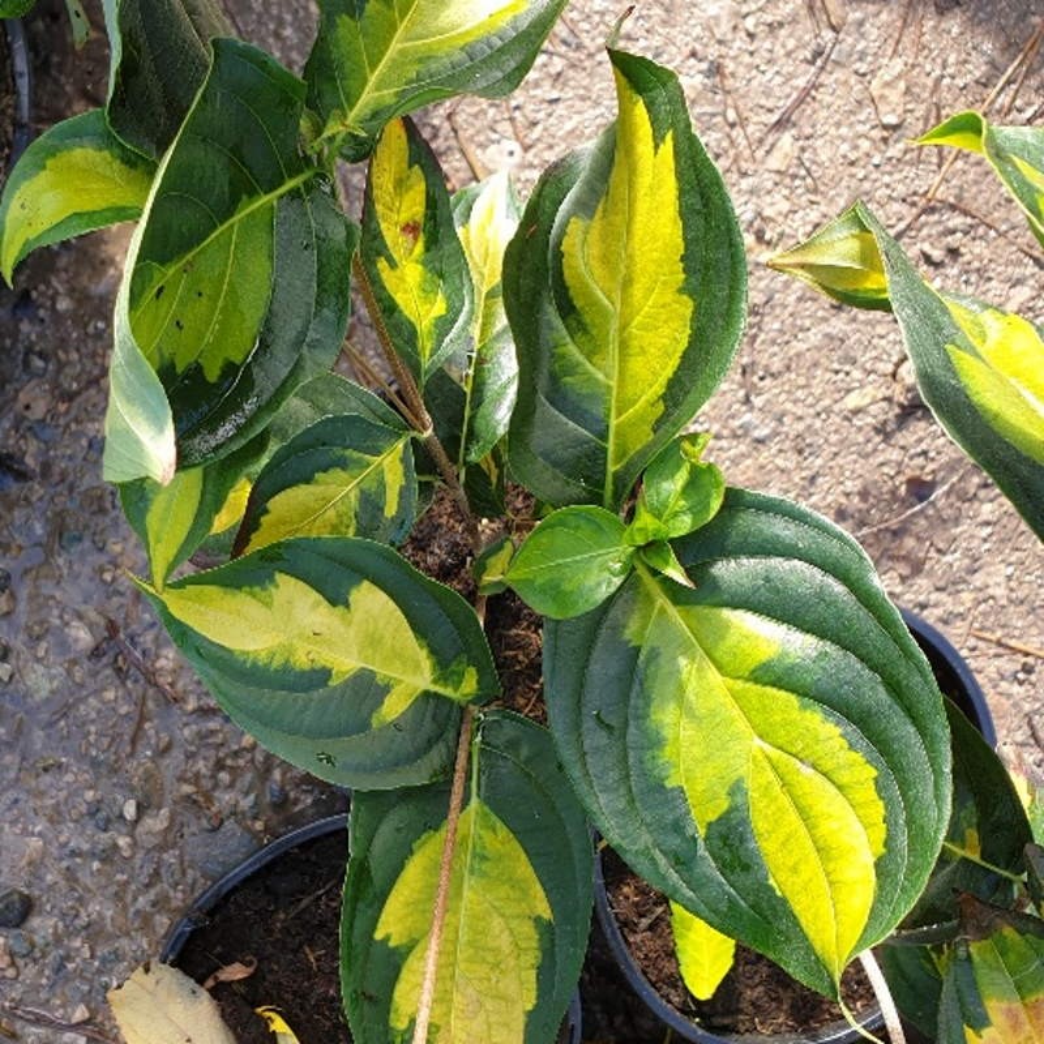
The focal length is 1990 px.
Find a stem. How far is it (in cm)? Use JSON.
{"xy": [415, 403], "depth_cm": 49.8}
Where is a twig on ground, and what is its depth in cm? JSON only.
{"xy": [800, 94], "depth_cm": 72.2}
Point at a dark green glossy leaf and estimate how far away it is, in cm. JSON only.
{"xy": [760, 736], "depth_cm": 44.7}
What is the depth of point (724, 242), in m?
0.43
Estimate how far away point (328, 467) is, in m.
0.49
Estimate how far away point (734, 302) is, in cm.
44.0
